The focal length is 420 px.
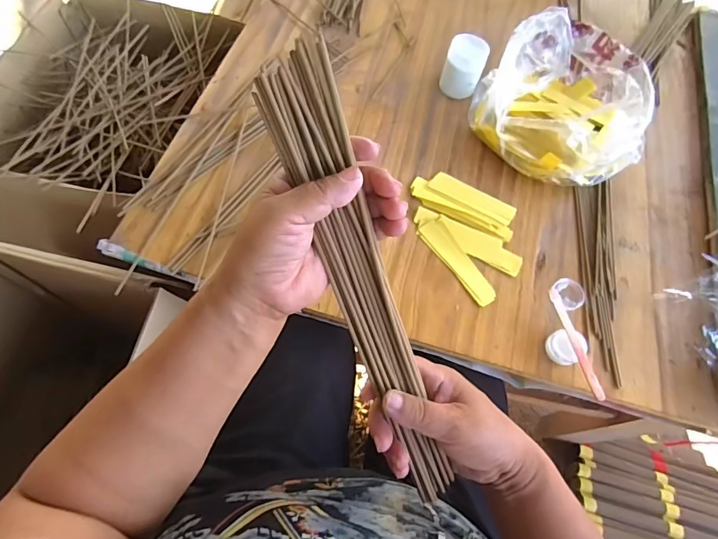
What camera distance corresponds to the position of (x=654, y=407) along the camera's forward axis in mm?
451

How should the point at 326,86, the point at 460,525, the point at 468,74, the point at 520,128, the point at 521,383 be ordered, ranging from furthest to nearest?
the point at 468,74
the point at 520,128
the point at 521,383
the point at 460,525
the point at 326,86

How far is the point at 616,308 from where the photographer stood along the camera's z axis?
1.627 feet

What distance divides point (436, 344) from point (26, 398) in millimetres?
610

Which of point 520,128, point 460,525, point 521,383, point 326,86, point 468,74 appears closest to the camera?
point 326,86

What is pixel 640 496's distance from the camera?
73.0 centimetres

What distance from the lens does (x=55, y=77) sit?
718mm

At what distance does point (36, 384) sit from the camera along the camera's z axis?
0.637 meters

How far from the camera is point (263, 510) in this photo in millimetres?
246

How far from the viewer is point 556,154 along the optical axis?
1.706 ft

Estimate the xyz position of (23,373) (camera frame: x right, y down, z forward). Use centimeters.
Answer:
(-49.5, 15.3, 62.2)

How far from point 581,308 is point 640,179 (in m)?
0.231

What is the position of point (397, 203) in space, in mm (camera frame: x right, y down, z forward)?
(24, -41, 259)

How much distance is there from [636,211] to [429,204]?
10.99 inches

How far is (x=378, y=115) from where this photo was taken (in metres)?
0.603

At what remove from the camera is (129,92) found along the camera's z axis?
66.0cm

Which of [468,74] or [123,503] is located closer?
[123,503]

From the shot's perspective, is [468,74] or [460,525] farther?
[468,74]

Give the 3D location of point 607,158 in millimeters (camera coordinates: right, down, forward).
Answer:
(305, -136, 518)

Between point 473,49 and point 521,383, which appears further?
point 473,49

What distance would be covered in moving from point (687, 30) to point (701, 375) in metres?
0.619

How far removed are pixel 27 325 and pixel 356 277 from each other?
59.8 cm

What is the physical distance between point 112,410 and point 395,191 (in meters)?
0.216
